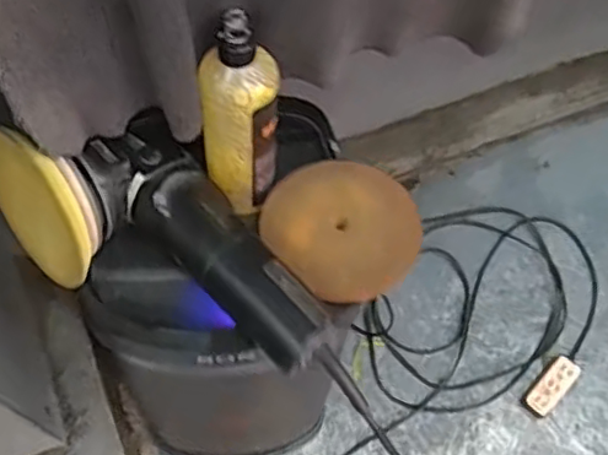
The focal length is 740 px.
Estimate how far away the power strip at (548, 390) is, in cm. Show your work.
Edges: (572, 360), (530, 412)
Real size ≈ 10.8 cm
Size in pixels = √((572 - 530)² + (412 - 360)²) = 67 px
Depth = focal length · real size / size in pixels = 740 · 10.8 / 67 = 119.3 cm
